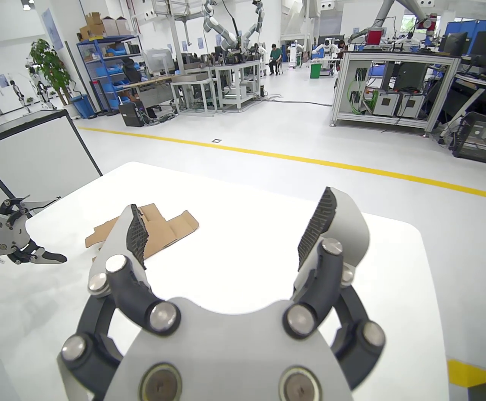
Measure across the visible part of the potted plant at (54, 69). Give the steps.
Actual size ≈ 46.9 cm
Edges: (45, 77), (63, 63)
Apparent size = √((63 - 45)² + (77 - 63)²) = 23 px
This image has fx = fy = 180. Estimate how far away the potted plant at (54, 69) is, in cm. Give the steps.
Depth = focal length × actual size / apparent size = 180 × 46.9 / 23 = 367.0 cm
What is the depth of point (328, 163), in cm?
182.1
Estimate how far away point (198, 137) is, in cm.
275.4
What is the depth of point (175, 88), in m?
3.648
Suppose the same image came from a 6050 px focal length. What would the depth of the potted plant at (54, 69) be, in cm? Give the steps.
Depth = focal length × actual size / apparent size = 6050 × 46.9 / 23 = 12336.7 cm
